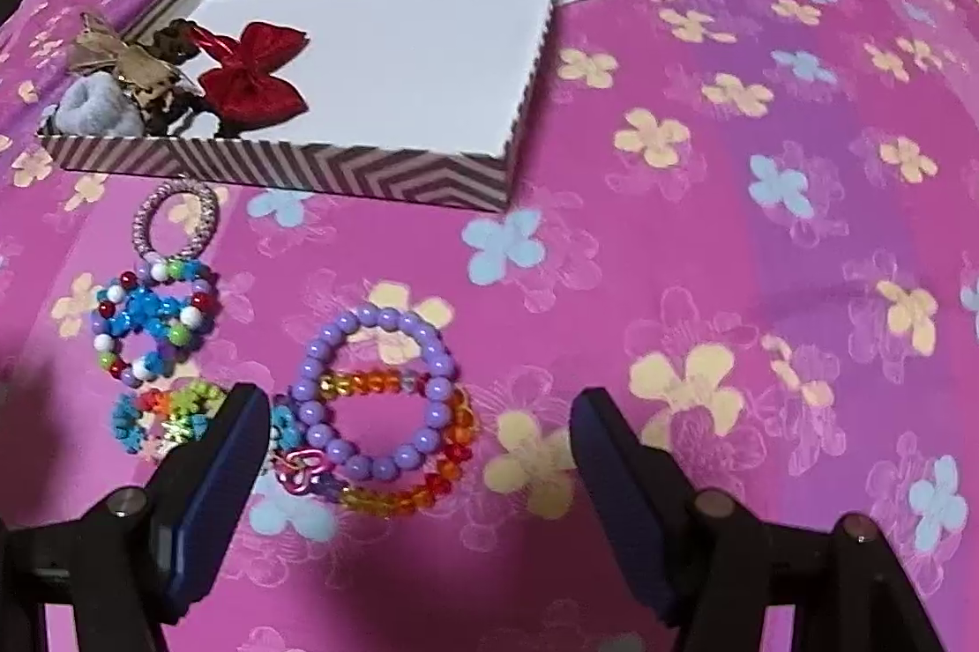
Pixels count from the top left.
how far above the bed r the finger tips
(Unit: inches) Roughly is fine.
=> 3 inches.
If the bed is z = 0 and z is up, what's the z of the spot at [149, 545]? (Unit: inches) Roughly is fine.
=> 5 inches.
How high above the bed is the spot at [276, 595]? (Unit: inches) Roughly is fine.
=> 0 inches.
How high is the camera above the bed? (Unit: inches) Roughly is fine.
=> 8 inches.
